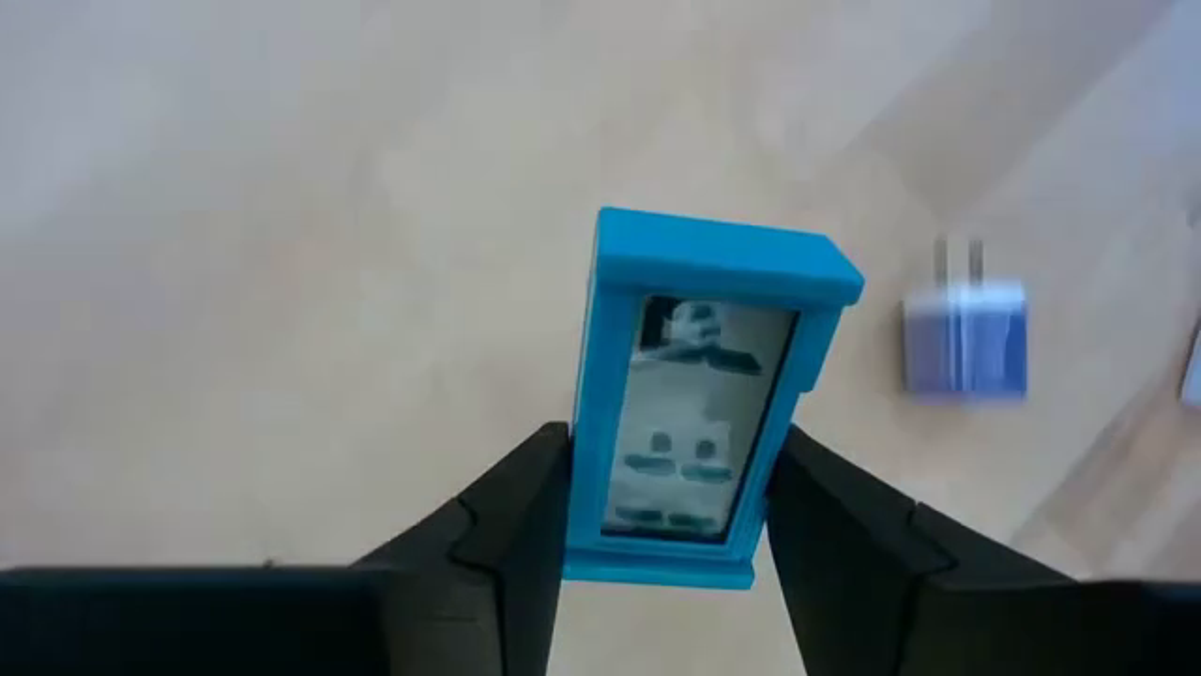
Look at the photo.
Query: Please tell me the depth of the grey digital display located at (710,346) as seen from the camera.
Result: The grey digital display located at (710,346) sits about 0.087 metres away.
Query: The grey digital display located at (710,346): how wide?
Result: Maybe 0.022 metres.
